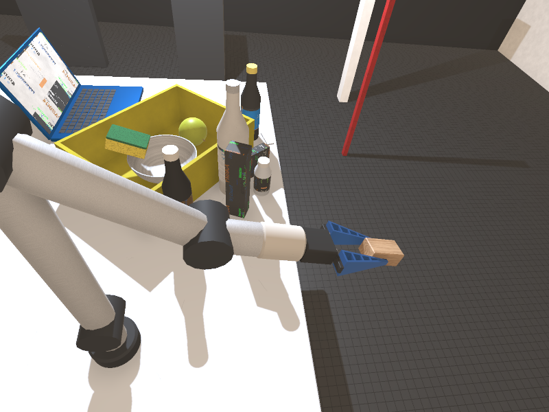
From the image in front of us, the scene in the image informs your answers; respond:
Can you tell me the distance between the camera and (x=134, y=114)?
93.3 centimetres

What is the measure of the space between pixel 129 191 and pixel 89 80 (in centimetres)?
112.3

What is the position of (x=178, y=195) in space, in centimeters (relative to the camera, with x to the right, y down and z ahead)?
(-20.0, -2.2, 68.4)

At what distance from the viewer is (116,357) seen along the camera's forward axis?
1.825ft

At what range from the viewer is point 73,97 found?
3.644 ft

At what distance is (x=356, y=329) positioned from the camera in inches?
62.17

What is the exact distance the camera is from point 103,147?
2.944ft

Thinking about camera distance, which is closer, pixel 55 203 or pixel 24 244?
pixel 24 244

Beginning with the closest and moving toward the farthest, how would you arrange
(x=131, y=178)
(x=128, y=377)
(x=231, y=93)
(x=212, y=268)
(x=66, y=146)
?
(x=212, y=268), (x=128, y=377), (x=231, y=93), (x=66, y=146), (x=131, y=178)

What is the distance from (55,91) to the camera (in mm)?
1029

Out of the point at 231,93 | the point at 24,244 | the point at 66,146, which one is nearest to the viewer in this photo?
the point at 24,244

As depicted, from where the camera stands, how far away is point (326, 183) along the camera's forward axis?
7.445 ft

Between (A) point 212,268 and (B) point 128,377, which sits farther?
(B) point 128,377

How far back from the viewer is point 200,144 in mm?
1018

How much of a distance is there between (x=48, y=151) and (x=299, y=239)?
30.0 cm

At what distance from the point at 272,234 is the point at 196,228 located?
10.2 cm

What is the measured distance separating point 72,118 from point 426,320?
1.738 metres

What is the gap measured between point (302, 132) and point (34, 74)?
1.946 meters

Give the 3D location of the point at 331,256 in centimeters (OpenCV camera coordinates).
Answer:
(8.2, 7.2, 47.1)

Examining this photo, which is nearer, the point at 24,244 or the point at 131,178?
the point at 24,244

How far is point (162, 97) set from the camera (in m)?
0.992

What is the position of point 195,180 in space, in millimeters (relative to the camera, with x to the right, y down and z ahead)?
(-197, -62, 821)

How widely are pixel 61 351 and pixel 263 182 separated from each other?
0.546 metres
